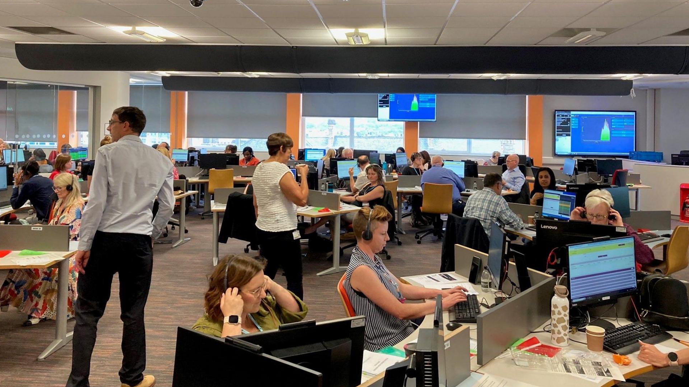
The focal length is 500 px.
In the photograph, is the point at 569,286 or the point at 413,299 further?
the point at 413,299

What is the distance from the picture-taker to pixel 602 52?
23.6 ft

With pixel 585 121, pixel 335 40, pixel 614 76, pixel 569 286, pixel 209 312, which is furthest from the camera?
pixel 585 121

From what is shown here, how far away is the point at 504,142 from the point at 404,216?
5.51 metres

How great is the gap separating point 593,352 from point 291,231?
2140 mm

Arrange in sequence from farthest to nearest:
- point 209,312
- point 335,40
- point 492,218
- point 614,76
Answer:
point 614,76 > point 335,40 > point 492,218 > point 209,312

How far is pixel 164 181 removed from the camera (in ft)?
9.63

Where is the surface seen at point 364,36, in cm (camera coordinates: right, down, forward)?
(28, -219, 690)

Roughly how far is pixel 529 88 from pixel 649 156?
364cm

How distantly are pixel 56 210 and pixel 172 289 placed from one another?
1396mm

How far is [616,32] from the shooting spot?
6.46m

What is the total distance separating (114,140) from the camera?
292cm

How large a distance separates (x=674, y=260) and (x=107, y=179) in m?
4.65

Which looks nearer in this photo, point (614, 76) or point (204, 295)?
point (204, 295)

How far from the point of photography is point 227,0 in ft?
17.3

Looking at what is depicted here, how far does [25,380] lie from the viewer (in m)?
3.12

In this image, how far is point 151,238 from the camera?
298cm

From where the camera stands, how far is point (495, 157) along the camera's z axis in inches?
480

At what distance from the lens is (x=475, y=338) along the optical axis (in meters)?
2.24

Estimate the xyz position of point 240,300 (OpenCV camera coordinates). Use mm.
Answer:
(-405, 415, 1930)

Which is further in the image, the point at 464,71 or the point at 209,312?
the point at 464,71

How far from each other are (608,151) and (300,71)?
9.64 metres

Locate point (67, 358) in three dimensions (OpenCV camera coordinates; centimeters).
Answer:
(-194, 115, 346)
